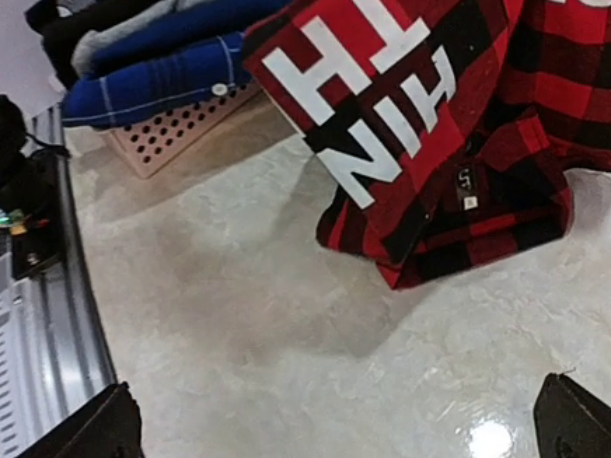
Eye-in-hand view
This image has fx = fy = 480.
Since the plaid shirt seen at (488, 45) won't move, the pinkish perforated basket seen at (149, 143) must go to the right in the image to meet it.
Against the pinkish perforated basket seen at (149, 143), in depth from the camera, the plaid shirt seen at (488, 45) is closer.
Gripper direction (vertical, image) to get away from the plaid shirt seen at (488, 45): down.
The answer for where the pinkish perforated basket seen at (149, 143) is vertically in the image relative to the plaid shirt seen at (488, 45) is down.
